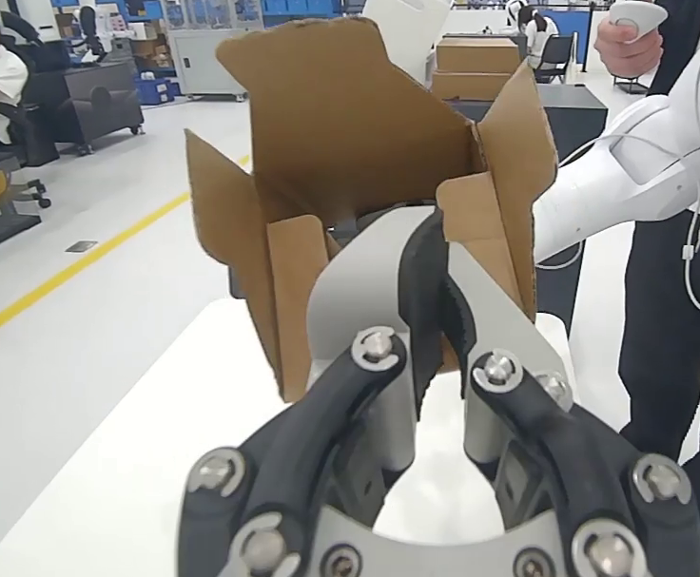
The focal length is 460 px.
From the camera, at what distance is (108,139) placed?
4486mm

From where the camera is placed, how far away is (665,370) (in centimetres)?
80.9

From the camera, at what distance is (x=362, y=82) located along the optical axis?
123mm

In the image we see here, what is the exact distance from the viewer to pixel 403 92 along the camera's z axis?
12.7cm

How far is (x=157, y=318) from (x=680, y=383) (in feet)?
6.080

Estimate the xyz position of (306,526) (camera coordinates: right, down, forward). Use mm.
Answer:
(-6, 34, 70)

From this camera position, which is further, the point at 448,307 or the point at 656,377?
the point at 656,377

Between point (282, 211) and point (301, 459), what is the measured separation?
10.4cm

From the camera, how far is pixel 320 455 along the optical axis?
79 millimetres

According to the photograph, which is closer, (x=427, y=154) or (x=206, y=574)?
(x=206, y=574)

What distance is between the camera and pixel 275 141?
14.5 centimetres

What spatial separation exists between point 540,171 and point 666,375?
925mm

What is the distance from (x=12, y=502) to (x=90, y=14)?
15.608 ft

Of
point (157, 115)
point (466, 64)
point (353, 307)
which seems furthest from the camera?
point (157, 115)

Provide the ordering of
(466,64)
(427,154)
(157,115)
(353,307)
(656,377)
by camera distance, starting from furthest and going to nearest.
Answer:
(157,115)
(466,64)
(656,377)
(427,154)
(353,307)

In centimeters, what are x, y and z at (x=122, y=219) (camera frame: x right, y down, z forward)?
(-132.0, -41.1, 287.3)

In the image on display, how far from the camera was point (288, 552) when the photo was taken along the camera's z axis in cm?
6.7

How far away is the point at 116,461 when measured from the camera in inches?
22.92

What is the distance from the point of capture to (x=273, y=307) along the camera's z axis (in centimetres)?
15.7

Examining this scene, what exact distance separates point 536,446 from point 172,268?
2.423 meters

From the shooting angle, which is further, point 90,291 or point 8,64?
point 8,64

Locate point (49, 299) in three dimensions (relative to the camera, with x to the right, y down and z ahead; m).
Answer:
(-1.288, 0.044, 2.185)

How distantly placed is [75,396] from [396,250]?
1.840 metres
